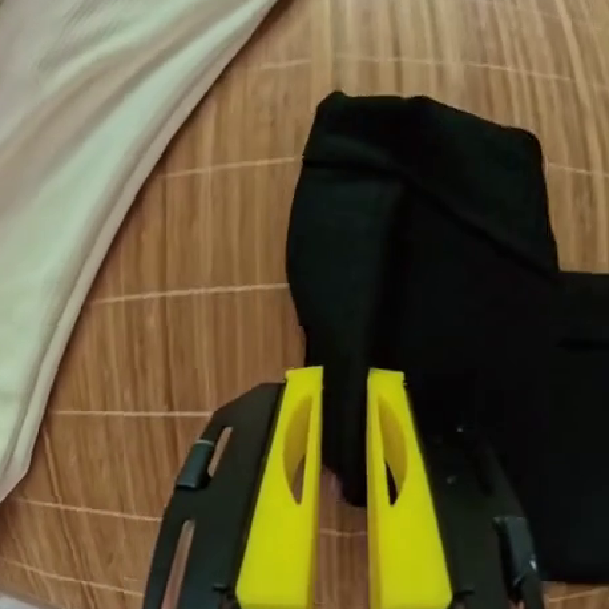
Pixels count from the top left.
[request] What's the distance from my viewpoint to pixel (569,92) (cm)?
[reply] 18.5 cm
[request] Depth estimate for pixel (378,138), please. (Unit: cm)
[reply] 20.0 cm
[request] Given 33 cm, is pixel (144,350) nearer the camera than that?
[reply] yep
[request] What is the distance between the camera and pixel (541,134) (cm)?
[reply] 18.8 cm
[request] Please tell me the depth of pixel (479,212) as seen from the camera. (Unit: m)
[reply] 0.197 m
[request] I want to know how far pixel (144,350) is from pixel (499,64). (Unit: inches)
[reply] 11.0 in
